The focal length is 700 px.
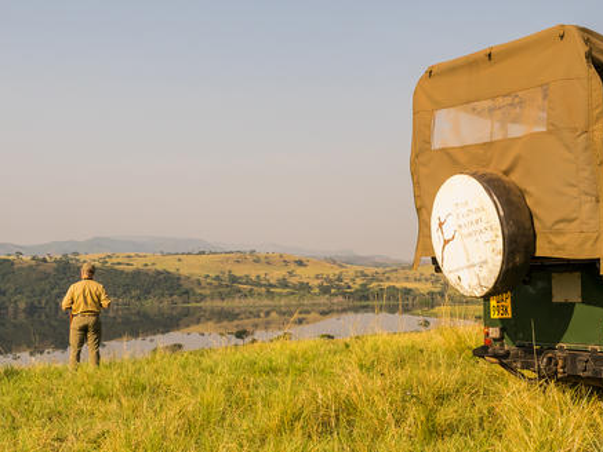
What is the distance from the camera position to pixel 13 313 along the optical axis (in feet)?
215

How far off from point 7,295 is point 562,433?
257 ft

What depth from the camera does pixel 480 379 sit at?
7309mm

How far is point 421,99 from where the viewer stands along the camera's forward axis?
252 inches

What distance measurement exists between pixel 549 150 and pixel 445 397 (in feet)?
8.89

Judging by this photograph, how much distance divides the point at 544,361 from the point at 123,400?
15.3 feet

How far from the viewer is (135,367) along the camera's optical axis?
11.3 metres

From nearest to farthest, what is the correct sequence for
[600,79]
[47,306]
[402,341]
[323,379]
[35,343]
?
[600,79]
[323,379]
[402,341]
[35,343]
[47,306]

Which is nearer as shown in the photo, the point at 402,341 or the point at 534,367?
the point at 534,367

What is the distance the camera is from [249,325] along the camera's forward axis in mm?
28628

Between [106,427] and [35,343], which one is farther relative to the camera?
[35,343]

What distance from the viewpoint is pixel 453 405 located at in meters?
6.05

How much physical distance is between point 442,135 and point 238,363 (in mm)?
5834

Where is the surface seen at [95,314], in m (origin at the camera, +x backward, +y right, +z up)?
(-12.95, -3.64, -1.67)

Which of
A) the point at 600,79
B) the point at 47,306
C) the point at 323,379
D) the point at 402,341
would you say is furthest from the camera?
the point at 47,306

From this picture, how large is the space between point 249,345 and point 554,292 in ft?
32.0

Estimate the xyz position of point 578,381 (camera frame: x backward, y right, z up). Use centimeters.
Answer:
(-587, 247, -139)

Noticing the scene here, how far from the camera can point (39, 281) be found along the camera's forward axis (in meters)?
82.5

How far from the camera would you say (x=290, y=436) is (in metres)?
5.35

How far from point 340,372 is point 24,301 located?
70.3 metres

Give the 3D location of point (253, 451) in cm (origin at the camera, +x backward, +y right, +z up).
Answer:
(-466, -31, -154)

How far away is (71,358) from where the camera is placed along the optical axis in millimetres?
13154

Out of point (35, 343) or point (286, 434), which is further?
point (35, 343)
